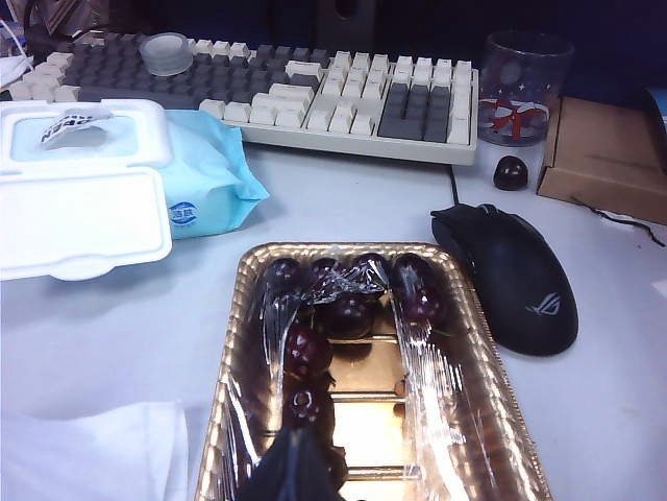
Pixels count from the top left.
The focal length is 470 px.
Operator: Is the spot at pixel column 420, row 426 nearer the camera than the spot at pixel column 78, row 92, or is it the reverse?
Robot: the spot at pixel column 420, row 426
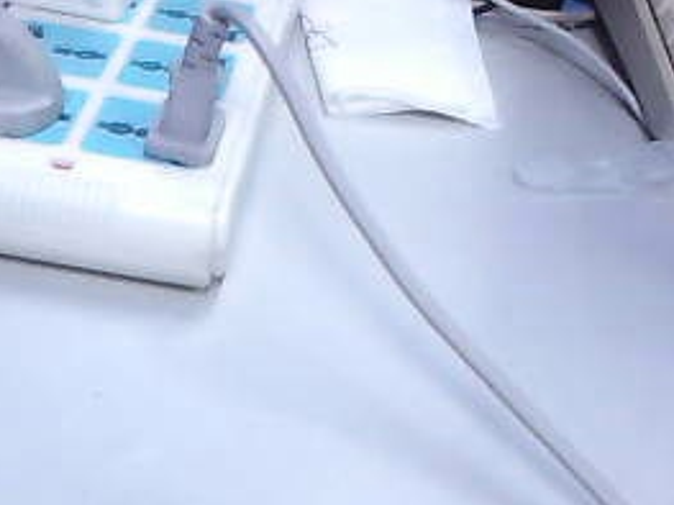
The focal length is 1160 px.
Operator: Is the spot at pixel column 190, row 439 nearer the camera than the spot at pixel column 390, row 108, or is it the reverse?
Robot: the spot at pixel column 190, row 439
